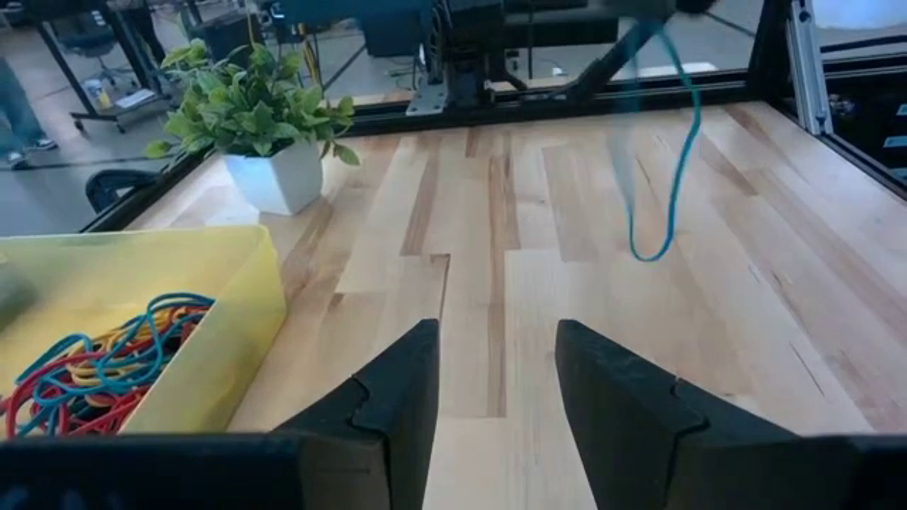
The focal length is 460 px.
left/right shift for the translucent yellow bin at pixel (82,281) (m): 0.31 to the left
axial distance tip to the translucent yellow bin at pixel (82,281) (m): 0.24
